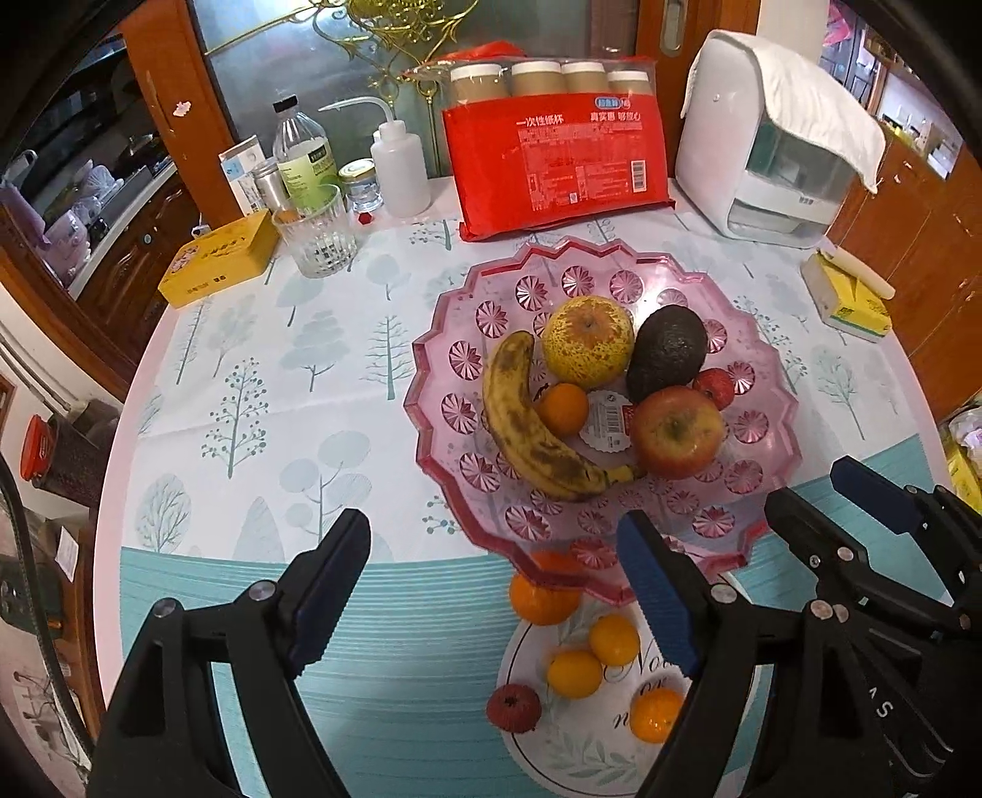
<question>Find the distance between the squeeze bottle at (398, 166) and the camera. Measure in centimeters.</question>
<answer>37.1 centimeters.</answer>
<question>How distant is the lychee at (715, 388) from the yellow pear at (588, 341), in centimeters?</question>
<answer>They're about 10.2 centimeters apart.</answer>
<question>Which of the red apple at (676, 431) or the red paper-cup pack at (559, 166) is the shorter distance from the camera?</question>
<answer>The red apple is nearer the lens.</answer>
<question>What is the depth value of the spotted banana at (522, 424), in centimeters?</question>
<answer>About 23.5 centimeters.</answer>
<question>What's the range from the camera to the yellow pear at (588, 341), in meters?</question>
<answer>It's 0.251 meters away.</answer>
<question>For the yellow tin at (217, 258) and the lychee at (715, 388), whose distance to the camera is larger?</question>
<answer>The yellow tin.</answer>
